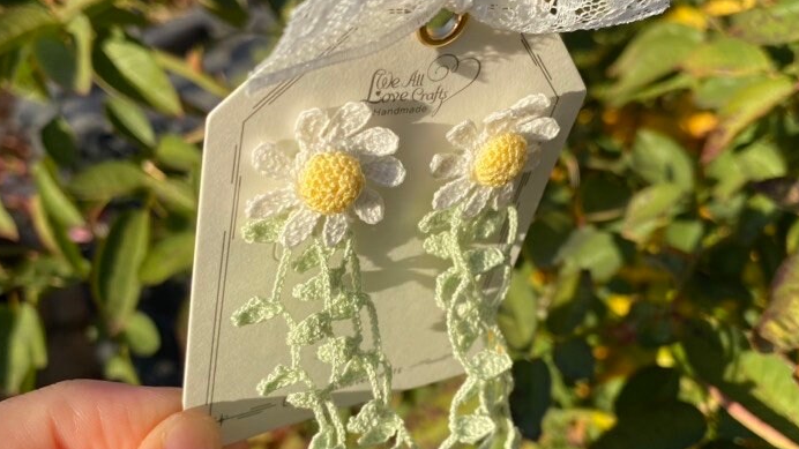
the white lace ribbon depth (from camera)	0.274 metres.
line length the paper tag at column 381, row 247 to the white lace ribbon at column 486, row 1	0.061 metres.
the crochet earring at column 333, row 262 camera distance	0.302 metres.
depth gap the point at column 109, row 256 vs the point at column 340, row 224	0.126 metres.
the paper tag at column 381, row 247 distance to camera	0.310 metres.
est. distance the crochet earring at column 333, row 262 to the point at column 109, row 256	0.133 metres.
